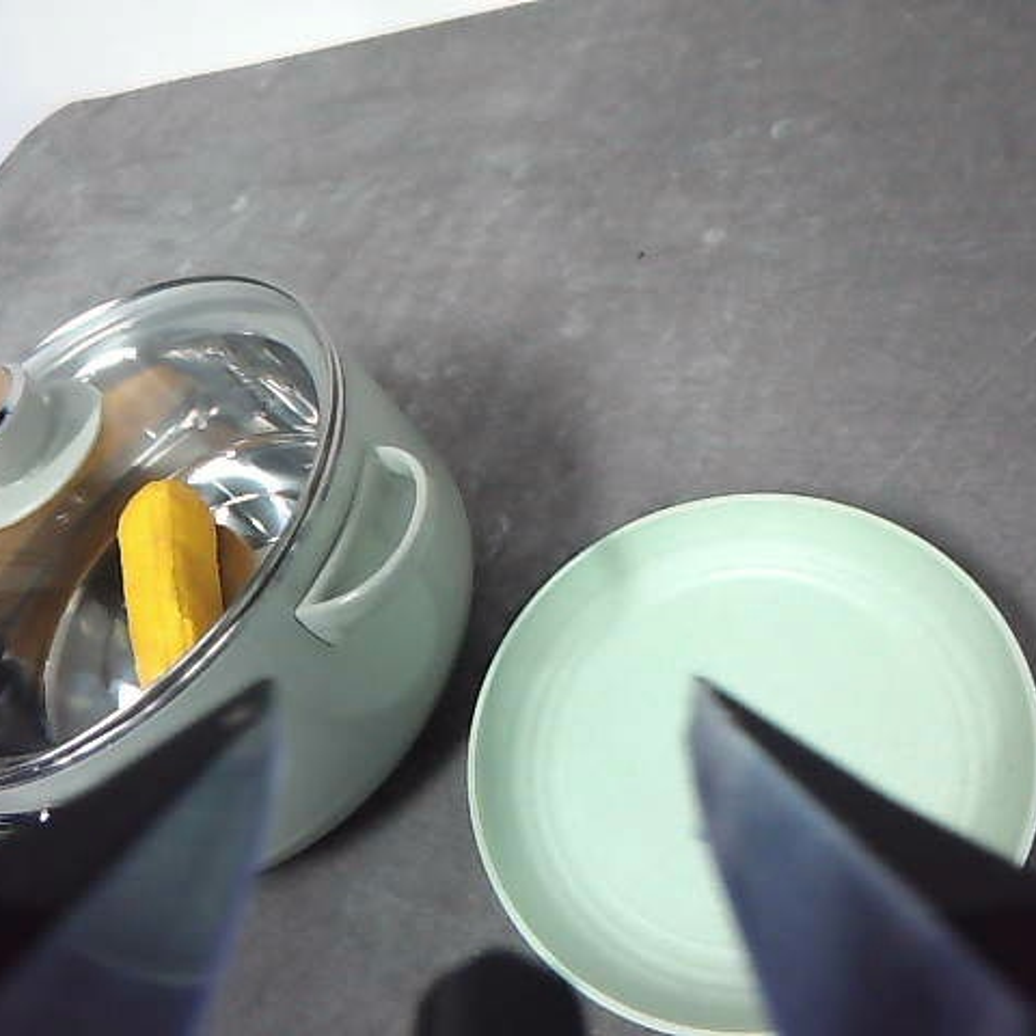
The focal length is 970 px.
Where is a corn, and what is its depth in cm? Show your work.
Position in the image: (169, 577)
Opposite edges: (122, 586), (220, 576)
Size in the image = sqrt((220 - 122)^2 + (586 - 576)^2) = 99 px
True size ≈ 4.2 cm
Depth = focal length * true size / size in the image = 970 * 4.2 / 99 = 41.2 cm
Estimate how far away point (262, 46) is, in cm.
91.9
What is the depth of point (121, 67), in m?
1.000
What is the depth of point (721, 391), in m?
0.467
